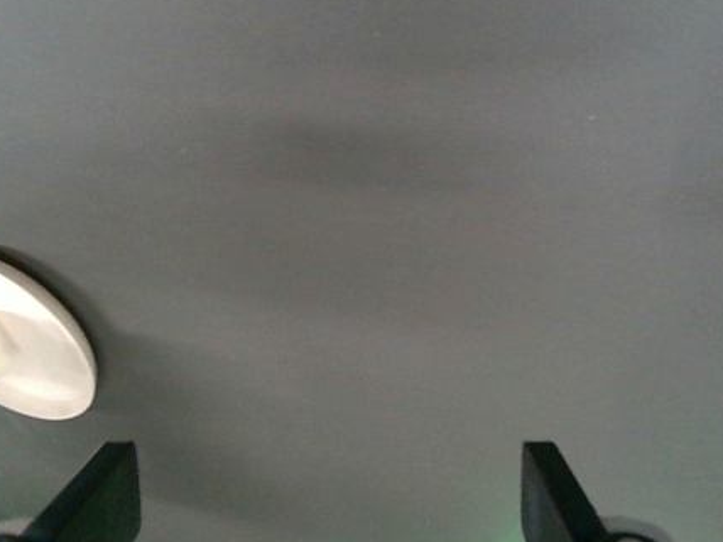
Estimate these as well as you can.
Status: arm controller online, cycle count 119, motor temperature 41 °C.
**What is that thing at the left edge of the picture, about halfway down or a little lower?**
It is a white, rounded object that looks like a shallow dish or plate, cut off by the edge of the picture.

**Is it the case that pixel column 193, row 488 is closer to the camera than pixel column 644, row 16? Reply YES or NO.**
NO

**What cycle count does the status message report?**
119 cycles

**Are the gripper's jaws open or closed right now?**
They are open.

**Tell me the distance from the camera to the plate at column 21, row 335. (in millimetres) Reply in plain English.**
Maybe 588 millimetres.

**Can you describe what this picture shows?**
A plain grey surface with a white, rounded object partly in view at the left and two dark gripper fingers at the bottom.

